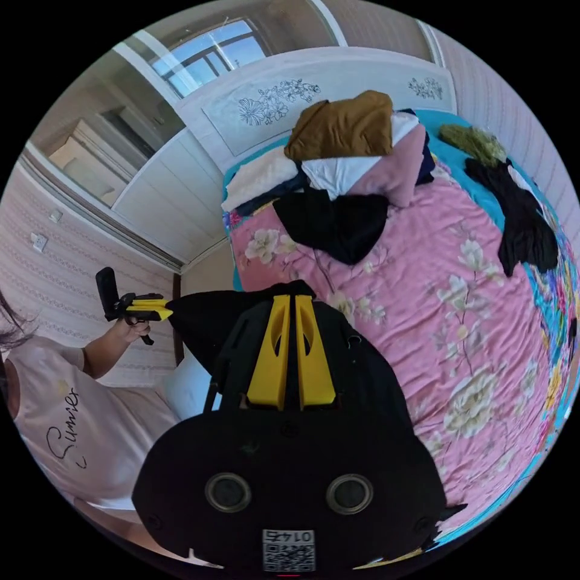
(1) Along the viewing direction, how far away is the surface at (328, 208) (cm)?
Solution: 35.8 cm
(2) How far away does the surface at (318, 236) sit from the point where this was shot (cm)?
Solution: 36.8 cm
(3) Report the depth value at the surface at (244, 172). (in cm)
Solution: 51.6 cm
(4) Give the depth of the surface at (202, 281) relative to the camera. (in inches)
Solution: 51.7 in
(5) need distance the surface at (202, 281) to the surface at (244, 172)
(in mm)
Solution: 1035 mm
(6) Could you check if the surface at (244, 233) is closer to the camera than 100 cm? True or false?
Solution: True
